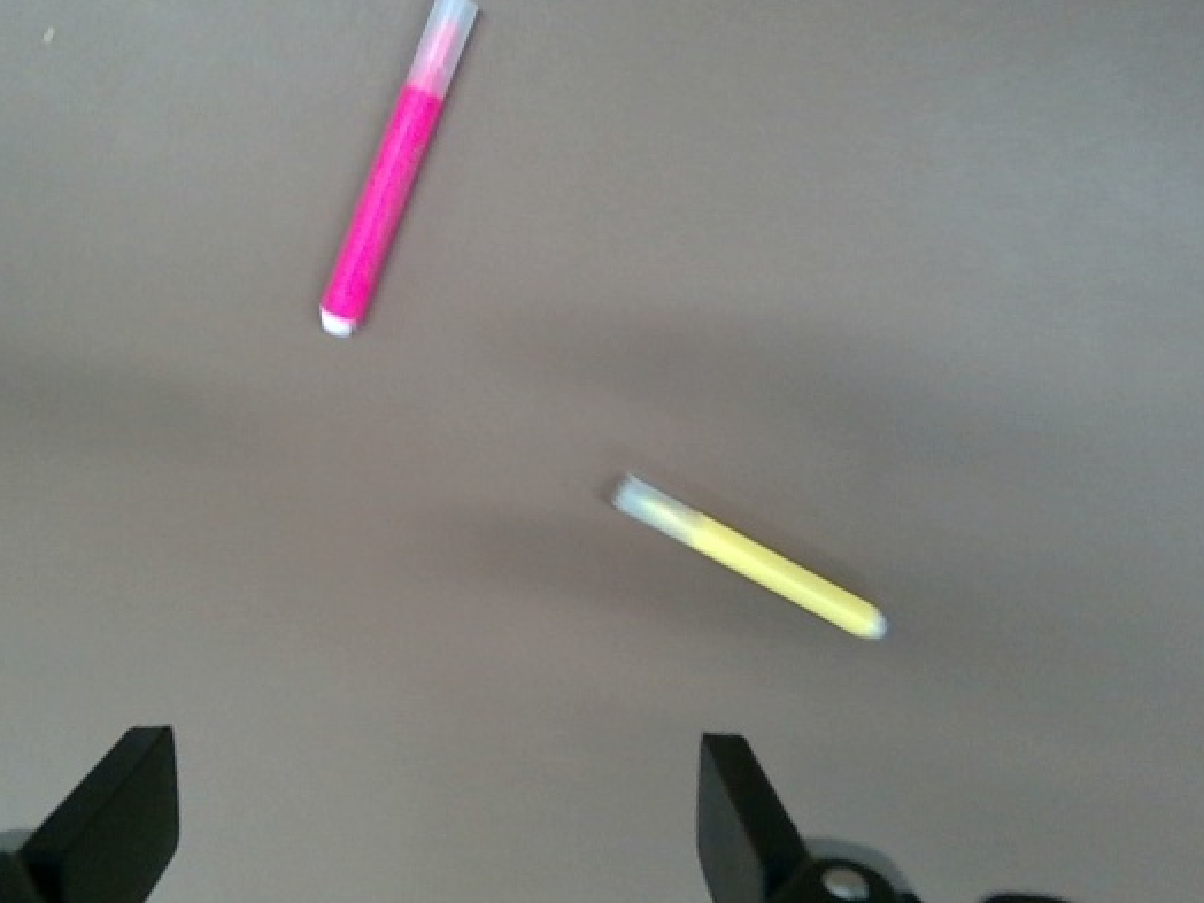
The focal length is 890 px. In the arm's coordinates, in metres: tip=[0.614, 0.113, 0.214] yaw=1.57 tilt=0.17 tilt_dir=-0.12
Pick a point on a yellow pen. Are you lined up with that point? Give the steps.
Yellow pen: at (752, 561)
Going straight down, the gripper lands at: (485, 424)
Error right in the picture ≈ 0.115 m
Error up in the picture ≈ -0.062 m
Picture right, in the arm's axes = (cos(yaw), sin(yaw)) = (cos(1.57), sin(1.57)) = (0.001, 1.000)
Picture up, in the arm's axes = (-sin(yaw), cos(yaw)) = (-1.000, 0.001)
Move = error right × picture right + error up × picture up = 0.115 × (0.001, 1.000) + (-0.062) × (-1.000, 0.001) = (0.062, 0.115) m
Goal = tip + move = (0.614, 0.113) + (0.062, 0.115) = (0.676, 0.228) m
Length of the move = √(0.062² + 0.115²) = 0.131 m
Lined up (within 0.02 m)? 0.131 ≥ 0.02, so no
